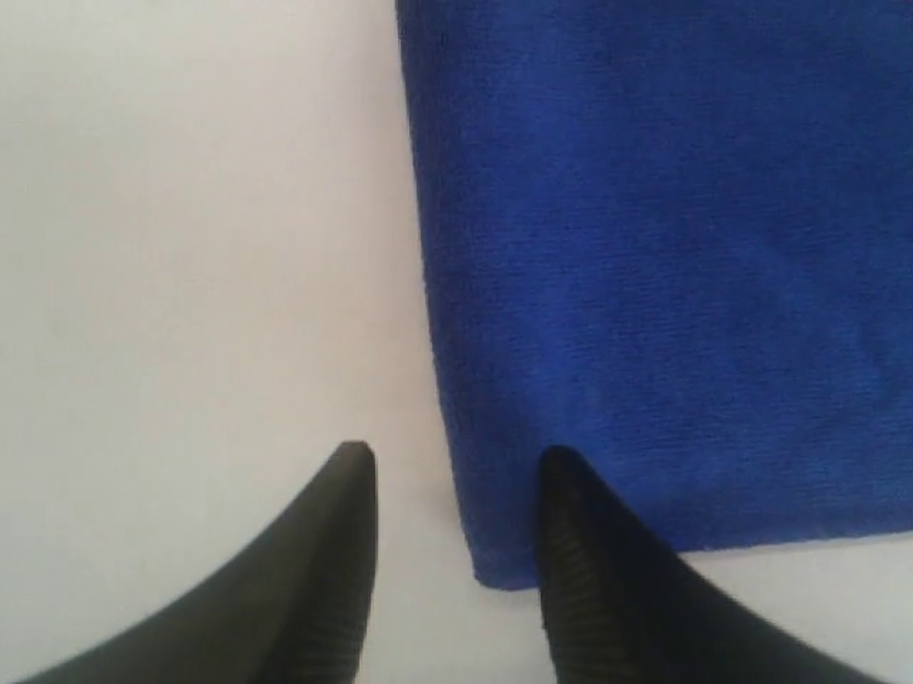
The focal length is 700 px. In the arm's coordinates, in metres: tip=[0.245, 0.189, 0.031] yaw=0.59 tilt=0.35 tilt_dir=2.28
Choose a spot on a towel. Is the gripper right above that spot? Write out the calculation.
Towel: pixel (669, 258)
Where the gripper would land: (453, 479)
Error right in the picture ~ 0.042 m
Error up in the picture ~ 0.043 m
Picture right, in the arm's axes = (cos(yaw), sin(yaw)) = (cos(0.59), sin(0.59)) = (0.831, 0.556)
Picture up, in the arm's axes = (-sin(yaw), cos(yaw)) = (-0.556, 0.831)
Move = error right * picture right + error up * picture up = 0.042 * (0.831, 0.556) + 0.043 * (-0.556, 0.831) = (0.011, 0.059) m
Goal = tip + move = (0.245, 0.189) + (0.011, 0.059) = (0.256, 0.248) m
Distance to move = sqrt(0.011**2 + 0.059**2) = 0.060 m
Lined up (within 0.02 m)? 0.060 >= 0.02, so no
